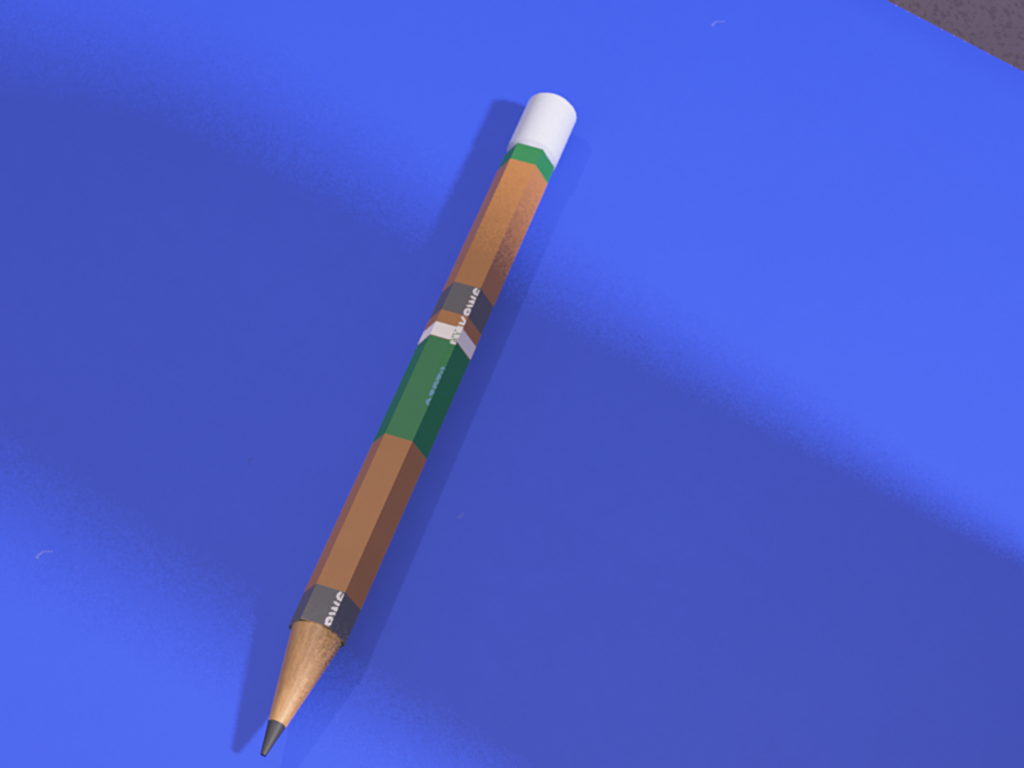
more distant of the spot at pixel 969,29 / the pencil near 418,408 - The spot at pixel 969,29
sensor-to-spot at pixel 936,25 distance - 41.1 cm
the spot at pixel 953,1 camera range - 40.4 cm
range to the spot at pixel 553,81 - 40.2 cm
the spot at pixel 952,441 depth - 35.4 cm
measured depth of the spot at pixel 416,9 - 41.3 cm
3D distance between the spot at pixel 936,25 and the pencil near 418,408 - 14.1 cm
